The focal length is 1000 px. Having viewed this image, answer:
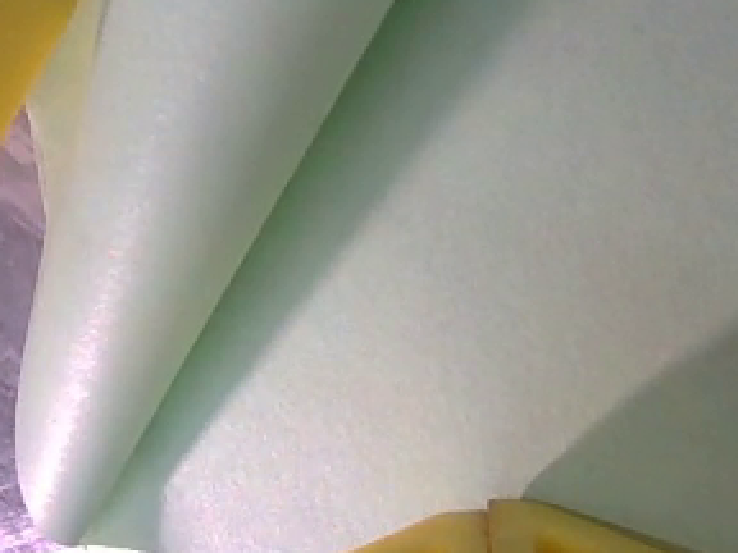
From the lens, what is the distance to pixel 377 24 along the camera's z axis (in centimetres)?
7.9

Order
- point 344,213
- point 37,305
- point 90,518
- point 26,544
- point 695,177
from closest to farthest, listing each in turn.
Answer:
point 695,177
point 344,213
point 37,305
point 90,518
point 26,544

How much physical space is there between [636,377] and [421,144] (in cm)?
2.6

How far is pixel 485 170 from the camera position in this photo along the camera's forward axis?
80mm

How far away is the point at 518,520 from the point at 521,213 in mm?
27

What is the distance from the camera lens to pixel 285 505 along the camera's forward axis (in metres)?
0.11

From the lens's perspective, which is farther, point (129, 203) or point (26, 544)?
point (26, 544)

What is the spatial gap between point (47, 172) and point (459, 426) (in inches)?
2.43

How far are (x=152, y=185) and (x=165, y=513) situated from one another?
55 mm

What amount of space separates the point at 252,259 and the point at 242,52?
0.03 m

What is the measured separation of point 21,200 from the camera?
0.429 feet

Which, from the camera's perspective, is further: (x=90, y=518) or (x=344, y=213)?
(x=90, y=518)

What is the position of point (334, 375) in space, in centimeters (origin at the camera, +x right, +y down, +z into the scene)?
(-0.3, 0.9, 10.1)

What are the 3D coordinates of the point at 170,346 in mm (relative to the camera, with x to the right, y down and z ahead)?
(-20, 7, 108)

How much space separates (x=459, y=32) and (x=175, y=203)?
0.03m

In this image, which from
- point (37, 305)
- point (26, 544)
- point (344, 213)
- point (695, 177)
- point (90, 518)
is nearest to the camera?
point (695, 177)

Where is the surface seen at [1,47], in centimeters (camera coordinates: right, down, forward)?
(-3.3, -2.1, 9.3)

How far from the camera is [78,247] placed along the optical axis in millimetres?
99

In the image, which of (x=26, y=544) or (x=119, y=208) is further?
(x=26, y=544)

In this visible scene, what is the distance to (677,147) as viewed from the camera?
0.225 feet

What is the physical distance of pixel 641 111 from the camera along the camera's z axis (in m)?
0.07

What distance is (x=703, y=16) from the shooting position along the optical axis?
2.50 inches

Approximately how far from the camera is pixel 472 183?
0.265 feet
